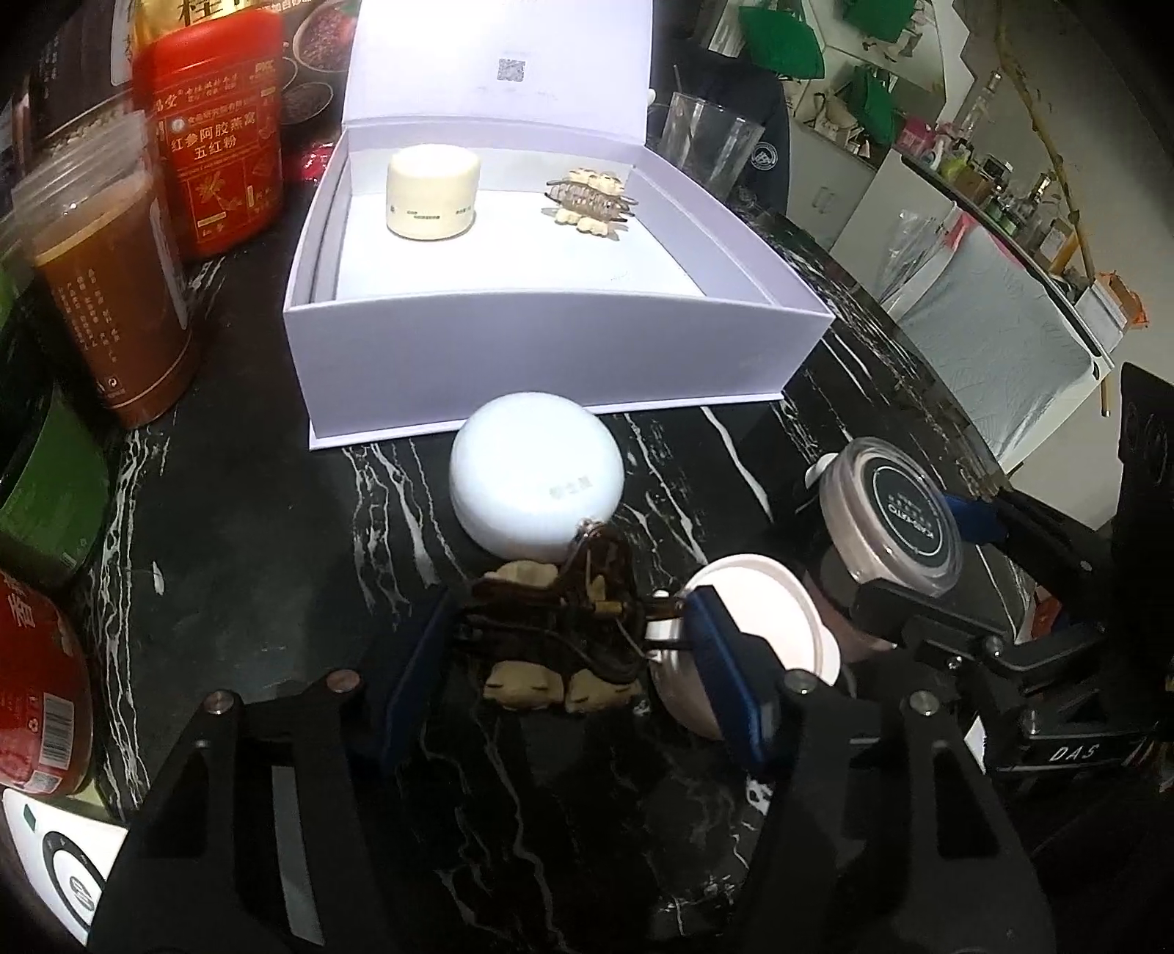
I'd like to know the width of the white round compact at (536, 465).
4.9 cm

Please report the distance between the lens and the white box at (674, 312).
14.7 cm

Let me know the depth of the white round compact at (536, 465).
11.7 cm

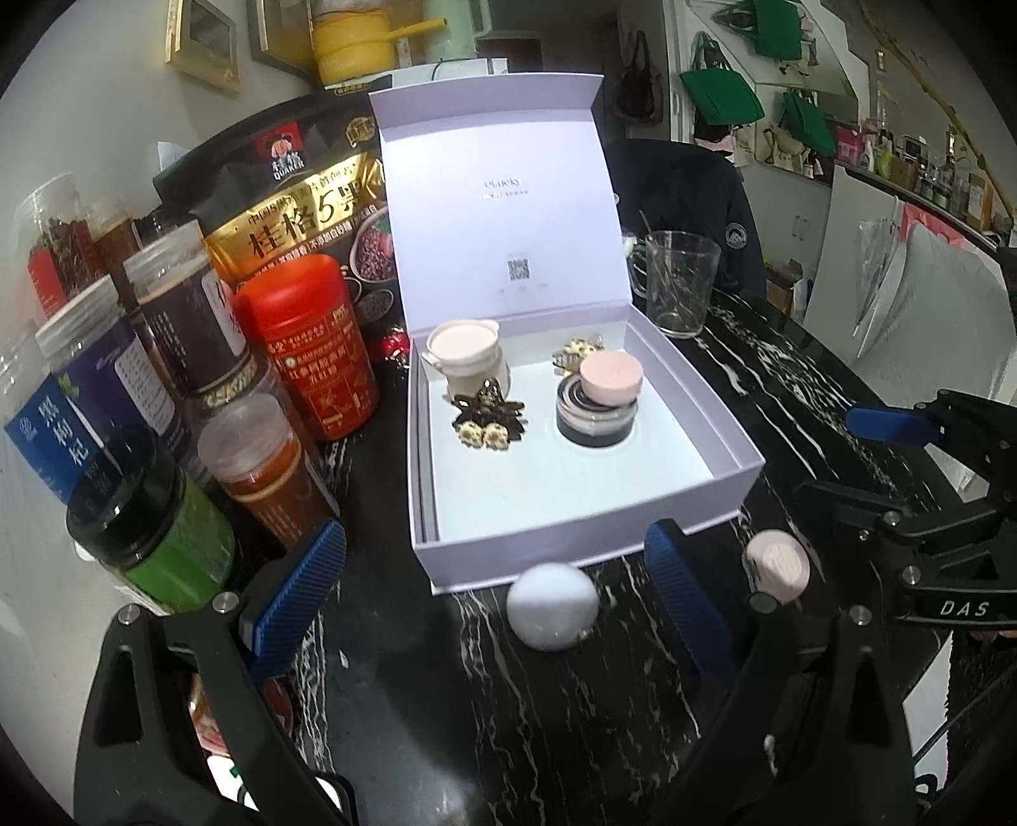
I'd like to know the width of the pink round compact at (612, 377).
4.8 cm

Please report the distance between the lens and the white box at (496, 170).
33.0 cm

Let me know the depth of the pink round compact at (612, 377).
28.7 cm

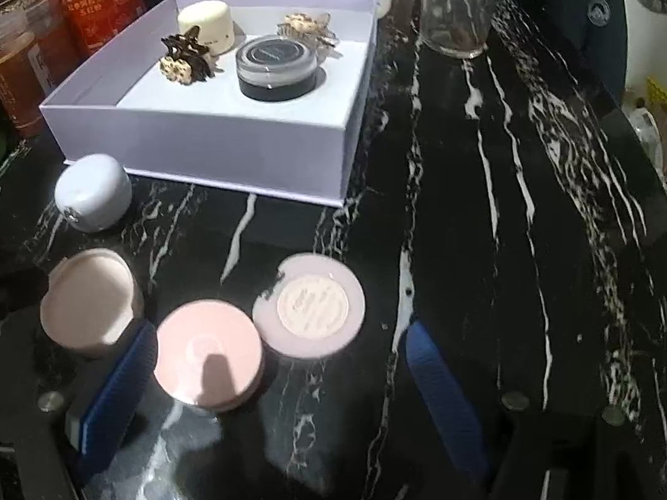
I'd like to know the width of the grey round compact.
6.4 cm

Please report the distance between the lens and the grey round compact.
27.4 cm

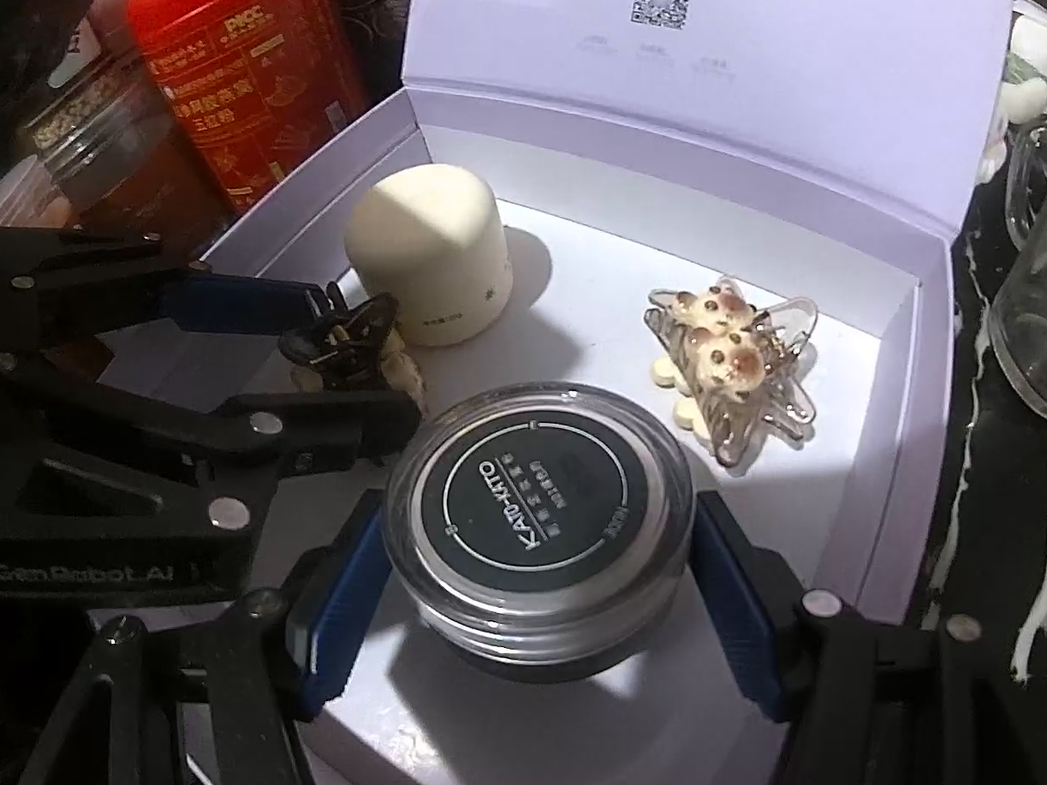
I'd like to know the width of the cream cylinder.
5.1 cm

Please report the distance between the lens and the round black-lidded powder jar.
10.0 cm

